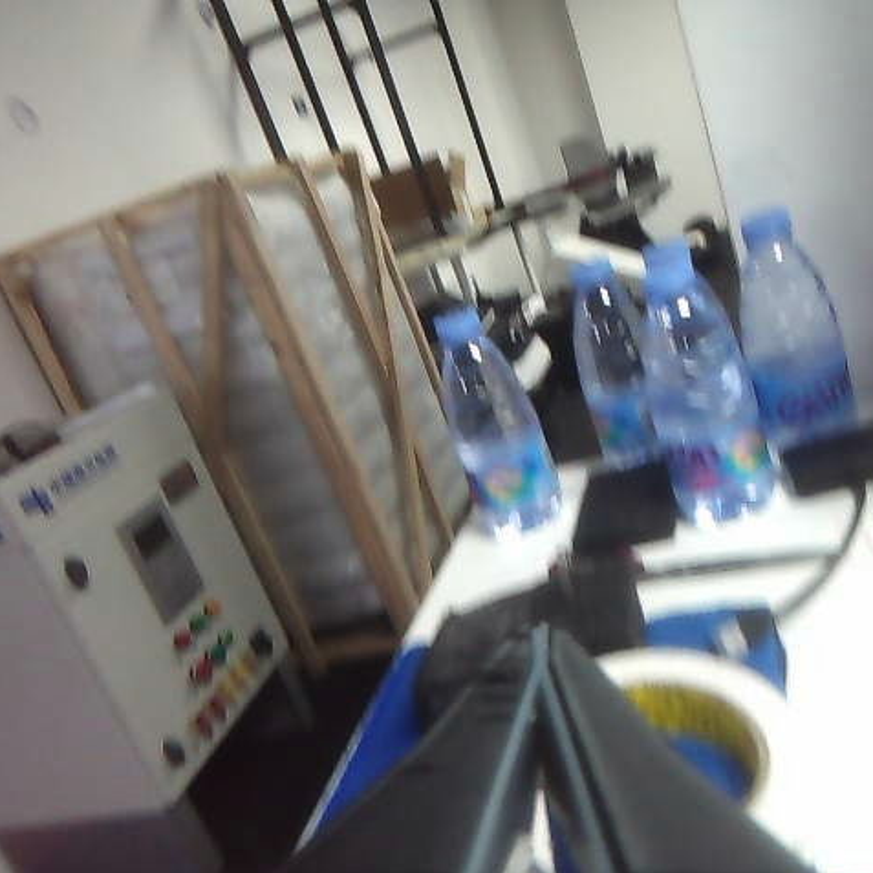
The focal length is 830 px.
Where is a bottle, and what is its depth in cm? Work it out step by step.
Location: (504, 452)
Edge pixels: (454, 310), (529, 528)
Apparent span = sqrt((529 - 454)^2 + (528 - 310)^2) = 231 px
Physical span: about 17.4 cm
Depth = focal length * physical span / apparent span = 830 * 17.4 / 231 = 62.5 cm
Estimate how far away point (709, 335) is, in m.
0.520
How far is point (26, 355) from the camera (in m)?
2.426
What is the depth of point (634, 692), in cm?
34.4
